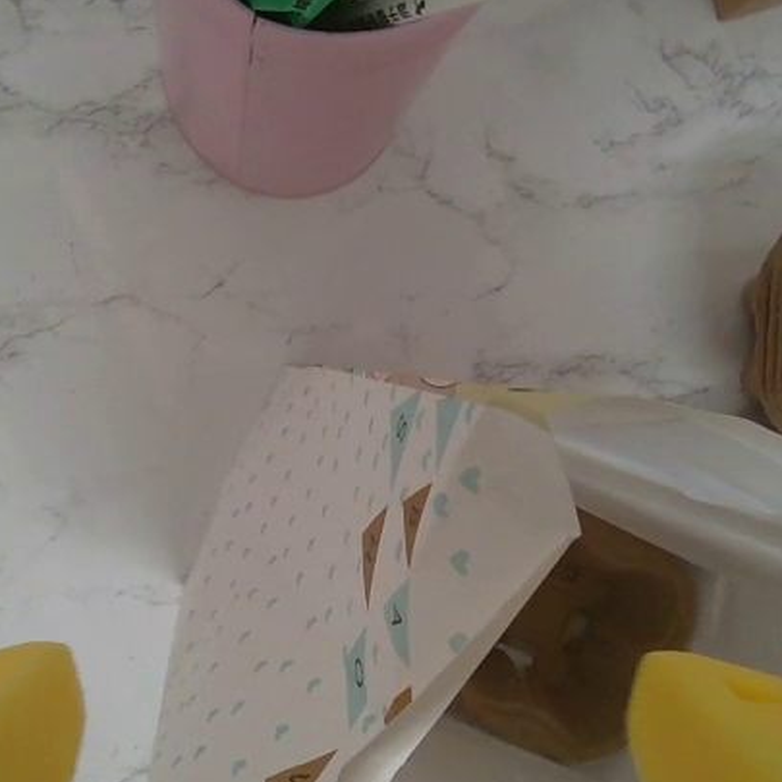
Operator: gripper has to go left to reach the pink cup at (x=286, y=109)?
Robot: yes
